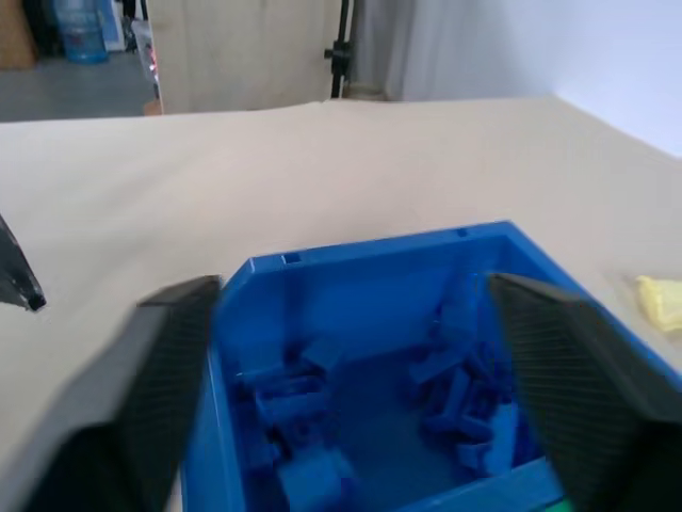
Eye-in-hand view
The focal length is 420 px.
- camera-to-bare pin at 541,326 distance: Not found
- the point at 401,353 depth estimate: 0.247 m
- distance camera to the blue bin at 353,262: 0.205 m
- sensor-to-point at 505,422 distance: 0.206 m
